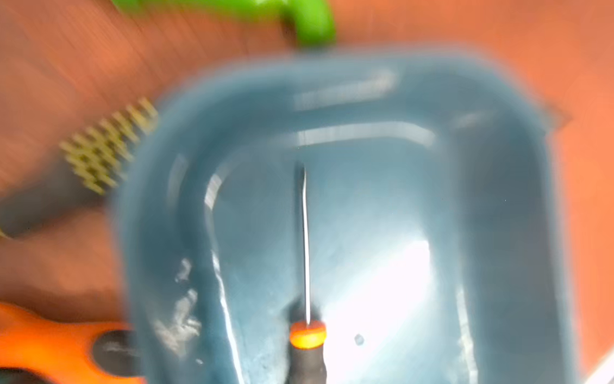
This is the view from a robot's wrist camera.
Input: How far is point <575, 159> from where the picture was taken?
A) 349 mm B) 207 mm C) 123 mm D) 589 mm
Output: B) 207 mm
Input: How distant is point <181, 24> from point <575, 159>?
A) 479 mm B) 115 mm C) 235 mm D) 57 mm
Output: C) 235 mm
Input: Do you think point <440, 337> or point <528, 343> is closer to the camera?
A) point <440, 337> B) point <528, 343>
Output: B) point <528, 343>
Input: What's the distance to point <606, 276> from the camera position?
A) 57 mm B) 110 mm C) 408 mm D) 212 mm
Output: D) 212 mm
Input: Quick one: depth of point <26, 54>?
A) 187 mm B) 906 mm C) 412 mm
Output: A) 187 mm
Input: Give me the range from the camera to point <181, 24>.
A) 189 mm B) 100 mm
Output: A) 189 mm
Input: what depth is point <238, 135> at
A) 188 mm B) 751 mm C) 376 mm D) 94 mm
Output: A) 188 mm
